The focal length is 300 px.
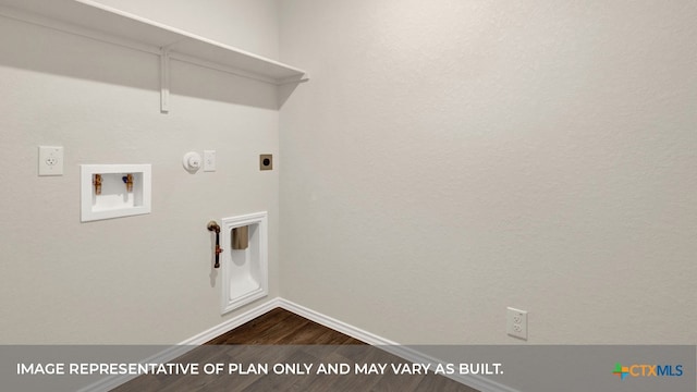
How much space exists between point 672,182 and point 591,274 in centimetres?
43

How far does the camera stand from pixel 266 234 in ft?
7.30

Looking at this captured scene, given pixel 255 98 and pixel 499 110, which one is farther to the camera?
pixel 255 98

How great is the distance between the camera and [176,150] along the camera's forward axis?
5.54 feet

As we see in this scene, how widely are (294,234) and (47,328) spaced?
1328 millimetres

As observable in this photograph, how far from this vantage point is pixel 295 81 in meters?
2.12

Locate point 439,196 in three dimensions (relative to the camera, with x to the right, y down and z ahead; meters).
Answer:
(0.47, 0.00, 1.57)

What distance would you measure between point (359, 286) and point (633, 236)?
1338 mm

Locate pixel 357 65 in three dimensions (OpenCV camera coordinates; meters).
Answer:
(0.06, -0.78, 1.81)

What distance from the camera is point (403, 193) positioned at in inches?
66.8

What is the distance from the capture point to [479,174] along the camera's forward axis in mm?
1448

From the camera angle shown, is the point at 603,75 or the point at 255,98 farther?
the point at 255,98

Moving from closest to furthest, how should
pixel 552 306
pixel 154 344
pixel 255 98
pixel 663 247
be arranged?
pixel 663 247 → pixel 552 306 → pixel 154 344 → pixel 255 98

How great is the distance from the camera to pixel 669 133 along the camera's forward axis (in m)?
1.06

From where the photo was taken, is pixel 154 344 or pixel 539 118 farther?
pixel 154 344

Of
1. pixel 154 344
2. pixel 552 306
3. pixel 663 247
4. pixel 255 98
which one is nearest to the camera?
pixel 663 247

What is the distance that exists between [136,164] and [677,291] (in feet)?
7.67

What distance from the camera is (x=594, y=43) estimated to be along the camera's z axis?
1.17m

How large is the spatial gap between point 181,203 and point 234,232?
1.62 feet

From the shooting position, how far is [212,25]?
1828mm

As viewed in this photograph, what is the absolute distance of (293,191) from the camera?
7.29 ft

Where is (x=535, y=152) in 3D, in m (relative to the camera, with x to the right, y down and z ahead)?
(0.81, -0.19, 1.31)

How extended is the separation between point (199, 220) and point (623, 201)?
2.05 meters
